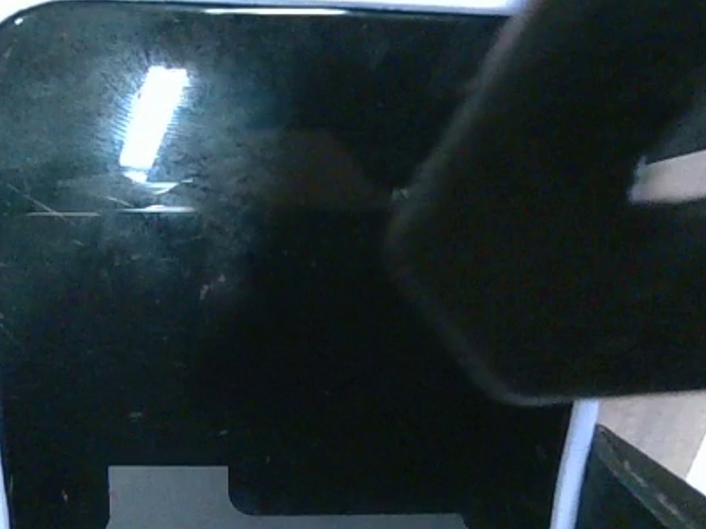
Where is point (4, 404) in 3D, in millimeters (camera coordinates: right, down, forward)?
(-40, 16, 76)

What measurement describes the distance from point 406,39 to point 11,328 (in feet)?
0.171

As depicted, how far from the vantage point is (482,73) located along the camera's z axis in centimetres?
7.1

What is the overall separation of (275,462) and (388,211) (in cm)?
3.3

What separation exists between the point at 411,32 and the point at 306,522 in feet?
0.191

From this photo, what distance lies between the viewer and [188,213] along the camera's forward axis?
0.071 meters

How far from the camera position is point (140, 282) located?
7.3 centimetres

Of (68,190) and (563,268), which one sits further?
(68,190)

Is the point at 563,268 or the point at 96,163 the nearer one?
the point at 563,268

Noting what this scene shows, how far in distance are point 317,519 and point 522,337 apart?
0.050 m

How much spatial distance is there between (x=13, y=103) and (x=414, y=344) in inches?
1.96

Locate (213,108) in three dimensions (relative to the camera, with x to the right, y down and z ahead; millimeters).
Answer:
(-14, -16, 68)

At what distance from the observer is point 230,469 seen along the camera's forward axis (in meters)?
0.082

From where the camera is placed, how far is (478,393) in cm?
8.2

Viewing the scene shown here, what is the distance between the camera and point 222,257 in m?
0.074

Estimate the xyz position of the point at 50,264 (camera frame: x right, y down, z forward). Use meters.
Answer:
(-0.033, 0.000, 0.071)

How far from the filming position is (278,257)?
0.244ft

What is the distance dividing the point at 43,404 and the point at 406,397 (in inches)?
1.63

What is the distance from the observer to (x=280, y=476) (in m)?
0.083

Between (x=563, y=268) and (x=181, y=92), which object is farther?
(x=181, y=92)

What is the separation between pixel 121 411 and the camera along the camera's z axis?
0.078 m
